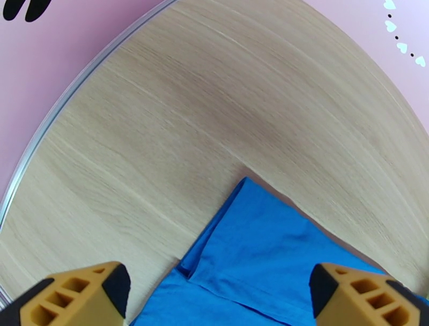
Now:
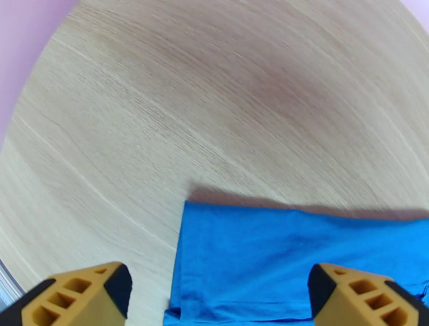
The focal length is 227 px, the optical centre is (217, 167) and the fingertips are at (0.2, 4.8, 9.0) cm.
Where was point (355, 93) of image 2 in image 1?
[349, 140]
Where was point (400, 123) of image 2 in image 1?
[378, 158]
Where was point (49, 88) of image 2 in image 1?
[104, 116]
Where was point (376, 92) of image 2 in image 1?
[362, 139]
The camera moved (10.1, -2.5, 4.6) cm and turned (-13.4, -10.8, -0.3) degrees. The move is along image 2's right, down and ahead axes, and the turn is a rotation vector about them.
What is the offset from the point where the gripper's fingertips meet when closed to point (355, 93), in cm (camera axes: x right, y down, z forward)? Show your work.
In image 1: (349, 140)
Lens distortion: too large to triangulate
Depth by eye ≈ 16.8 cm
Right of the camera ≈ 12.7 cm
Down from the camera ≈ -6.8 cm
Offset = (right, down, depth) - fingertips = (12.7, -6.8, 16.8) - (0.2, 4.8, 9.0) = (12.5, -11.6, 7.8) cm
Between the fingers? no
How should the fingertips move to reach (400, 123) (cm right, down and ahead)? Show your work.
In image 1: (378, 158)
Lens distortion: too large to triangulate
Depth by eye ≈ 16.8 cm
Right of the camera ≈ 19.1 cm
Down from the camera ≈ -4.6 cm
Offset = (right, down, depth) - fingertips = (19.1, -4.6, 16.8) - (0.2, 4.8, 9.0) = (18.9, -9.4, 7.8) cm
Between the fingers? no
